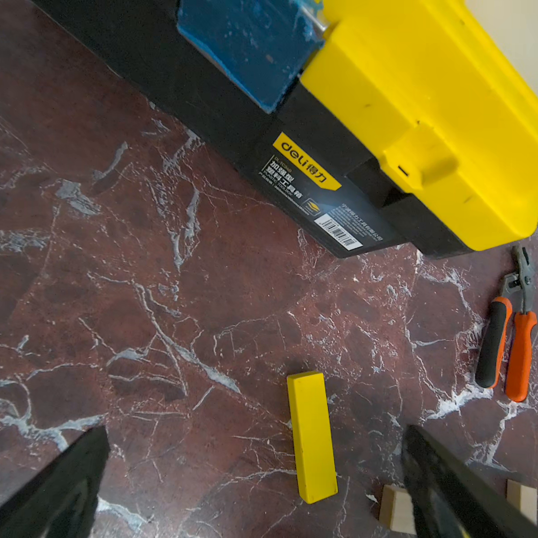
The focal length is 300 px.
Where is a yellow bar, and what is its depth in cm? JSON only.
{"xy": [309, 406], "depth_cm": 25.0}
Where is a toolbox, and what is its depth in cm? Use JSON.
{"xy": [404, 127], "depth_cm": 14.0}
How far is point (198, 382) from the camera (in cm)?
23.5
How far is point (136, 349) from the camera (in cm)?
22.2
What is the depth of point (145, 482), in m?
0.211
